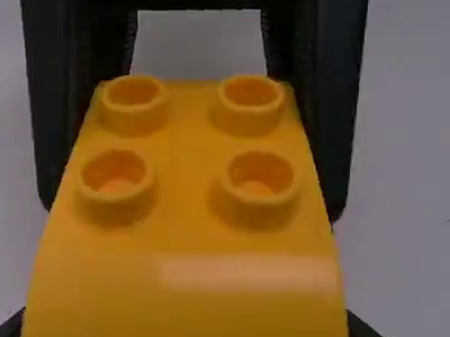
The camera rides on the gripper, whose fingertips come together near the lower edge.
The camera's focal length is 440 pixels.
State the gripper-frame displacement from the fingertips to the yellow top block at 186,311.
Right by 0.0 cm; up by 4.0 cm; back by 3.6 cm.

